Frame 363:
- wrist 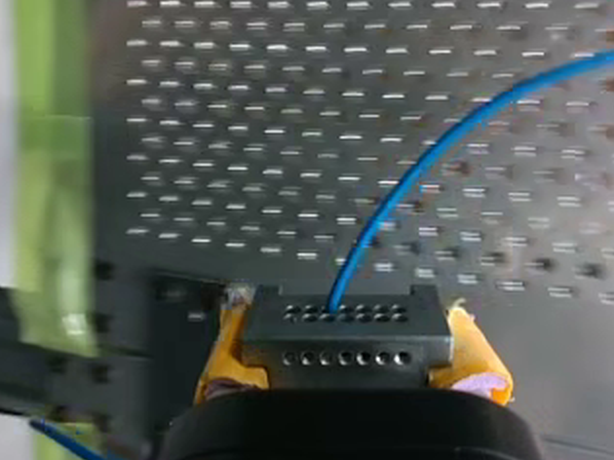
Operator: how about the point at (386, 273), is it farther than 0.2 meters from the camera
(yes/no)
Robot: Yes
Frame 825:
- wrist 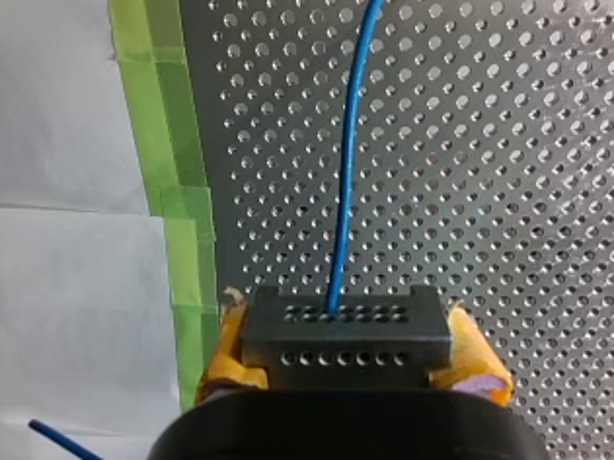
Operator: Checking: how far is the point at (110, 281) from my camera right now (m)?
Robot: 0.514
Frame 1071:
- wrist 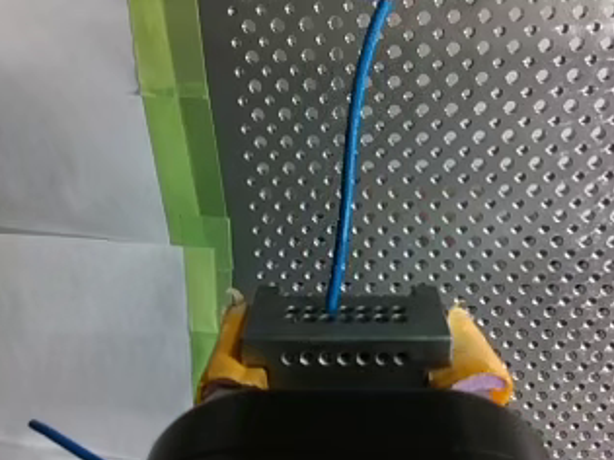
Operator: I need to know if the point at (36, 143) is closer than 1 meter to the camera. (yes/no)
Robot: Yes
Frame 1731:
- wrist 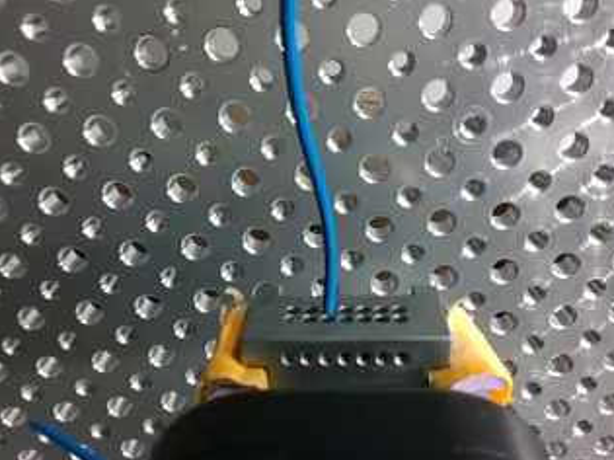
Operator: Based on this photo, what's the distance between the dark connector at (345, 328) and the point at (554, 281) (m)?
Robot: 0.108
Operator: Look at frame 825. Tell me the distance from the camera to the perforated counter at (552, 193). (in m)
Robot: 0.434
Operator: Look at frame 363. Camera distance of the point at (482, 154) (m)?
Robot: 0.262
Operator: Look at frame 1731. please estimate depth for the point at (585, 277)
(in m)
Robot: 0.193
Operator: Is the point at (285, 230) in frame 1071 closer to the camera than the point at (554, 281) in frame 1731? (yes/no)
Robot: No
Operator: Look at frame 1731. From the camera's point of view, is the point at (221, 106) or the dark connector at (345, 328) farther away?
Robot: point at (221, 106)
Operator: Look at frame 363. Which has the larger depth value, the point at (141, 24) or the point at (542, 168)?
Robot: point at (141, 24)
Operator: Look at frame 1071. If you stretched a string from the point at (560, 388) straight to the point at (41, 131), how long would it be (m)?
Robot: 0.467
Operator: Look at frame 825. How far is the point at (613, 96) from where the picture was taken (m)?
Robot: 0.403
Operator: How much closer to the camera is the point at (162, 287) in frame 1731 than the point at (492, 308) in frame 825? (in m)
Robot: 0.275
